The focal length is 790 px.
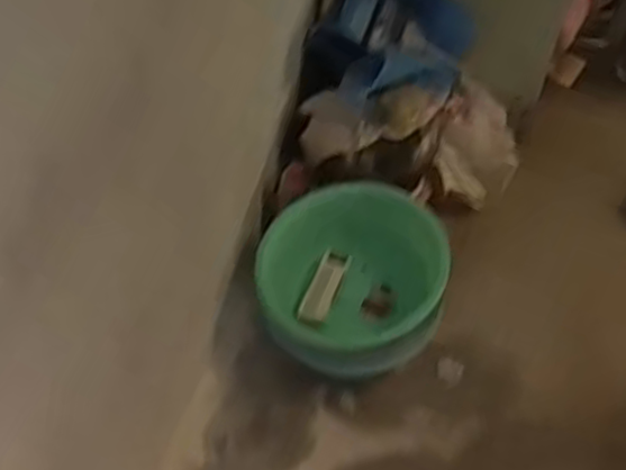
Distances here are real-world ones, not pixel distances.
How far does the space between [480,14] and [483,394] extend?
33.89 inches

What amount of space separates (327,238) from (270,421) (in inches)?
14.84

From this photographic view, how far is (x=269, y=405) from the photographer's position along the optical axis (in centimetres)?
148.3

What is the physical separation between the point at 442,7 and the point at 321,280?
2.389 ft

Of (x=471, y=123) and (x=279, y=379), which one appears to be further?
(x=471, y=123)

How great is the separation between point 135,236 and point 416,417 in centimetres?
67.6

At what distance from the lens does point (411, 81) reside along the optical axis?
1660 millimetres

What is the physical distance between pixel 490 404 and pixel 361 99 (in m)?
0.663

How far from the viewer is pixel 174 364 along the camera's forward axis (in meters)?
1.303

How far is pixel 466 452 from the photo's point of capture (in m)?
1.447

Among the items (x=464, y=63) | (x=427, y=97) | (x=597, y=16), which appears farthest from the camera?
(x=597, y=16)

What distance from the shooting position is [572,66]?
1922 millimetres

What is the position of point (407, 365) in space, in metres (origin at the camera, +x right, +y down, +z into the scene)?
(0.192, 0.266, 1.573)

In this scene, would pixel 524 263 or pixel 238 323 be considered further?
pixel 524 263

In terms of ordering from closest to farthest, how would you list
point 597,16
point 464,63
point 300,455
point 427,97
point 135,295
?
point 135,295, point 300,455, point 427,97, point 464,63, point 597,16

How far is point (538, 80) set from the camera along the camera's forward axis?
1892 mm

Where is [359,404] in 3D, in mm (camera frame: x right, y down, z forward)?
(90, 327, 1498)

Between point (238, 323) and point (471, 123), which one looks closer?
point (238, 323)

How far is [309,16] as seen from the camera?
5.750ft

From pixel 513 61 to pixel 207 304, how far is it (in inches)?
37.41

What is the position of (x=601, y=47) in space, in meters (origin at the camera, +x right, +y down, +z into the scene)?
(0.791, -0.508, 2.176)

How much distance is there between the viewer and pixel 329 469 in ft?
4.634

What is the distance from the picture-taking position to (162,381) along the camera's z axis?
49.89 inches
